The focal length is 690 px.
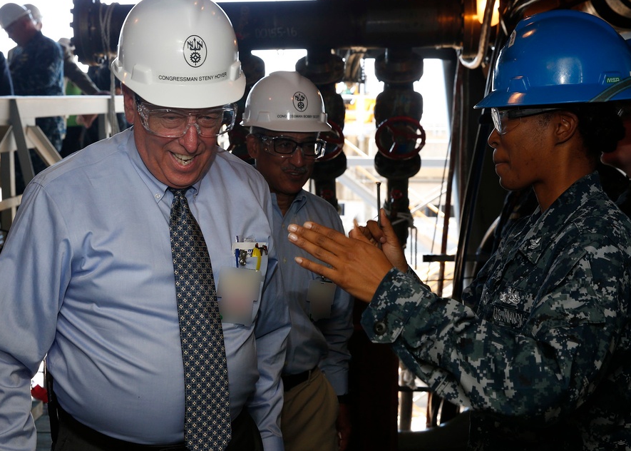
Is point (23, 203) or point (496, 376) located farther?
point (23, 203)

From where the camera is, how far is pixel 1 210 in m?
4.88

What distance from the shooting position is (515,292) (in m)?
1.60

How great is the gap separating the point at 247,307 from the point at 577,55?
1.04 m

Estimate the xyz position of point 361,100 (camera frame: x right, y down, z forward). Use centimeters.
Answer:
(146, -399, 2227)

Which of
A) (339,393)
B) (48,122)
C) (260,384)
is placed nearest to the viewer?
(260,384)

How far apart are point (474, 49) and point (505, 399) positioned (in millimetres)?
3772

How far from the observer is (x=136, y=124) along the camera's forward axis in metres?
1.87

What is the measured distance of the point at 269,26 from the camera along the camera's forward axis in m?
4.74

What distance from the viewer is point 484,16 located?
4355mm

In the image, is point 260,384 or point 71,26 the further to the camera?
point 71,26

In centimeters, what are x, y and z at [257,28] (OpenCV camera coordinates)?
(-39, -134, 474)

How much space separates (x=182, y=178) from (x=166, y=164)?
0.18 ft

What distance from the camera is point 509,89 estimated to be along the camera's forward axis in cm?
166

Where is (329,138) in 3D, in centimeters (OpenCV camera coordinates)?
(9, -57, 457)

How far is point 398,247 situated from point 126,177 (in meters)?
0.74

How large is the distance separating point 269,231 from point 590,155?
900 mm

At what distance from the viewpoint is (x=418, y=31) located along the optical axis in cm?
474

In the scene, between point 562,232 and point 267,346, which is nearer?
point 562,232

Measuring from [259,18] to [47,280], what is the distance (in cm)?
345

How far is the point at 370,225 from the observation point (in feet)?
5.72

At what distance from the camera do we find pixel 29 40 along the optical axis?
6.16 m

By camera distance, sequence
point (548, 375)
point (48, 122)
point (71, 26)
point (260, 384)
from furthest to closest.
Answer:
1. point (48, 122)
2. point (71, 26)
3. point (260, 384)
4. point (548, 375)
